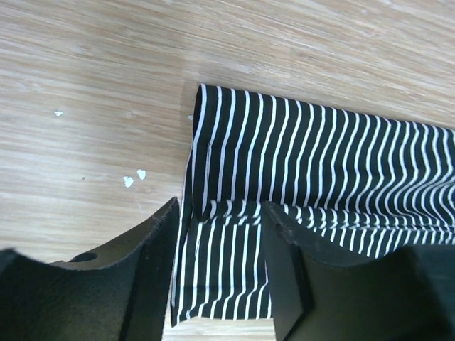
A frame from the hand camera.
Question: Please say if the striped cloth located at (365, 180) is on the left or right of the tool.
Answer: Right

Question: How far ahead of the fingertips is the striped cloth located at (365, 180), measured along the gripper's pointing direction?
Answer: 0.055 meters

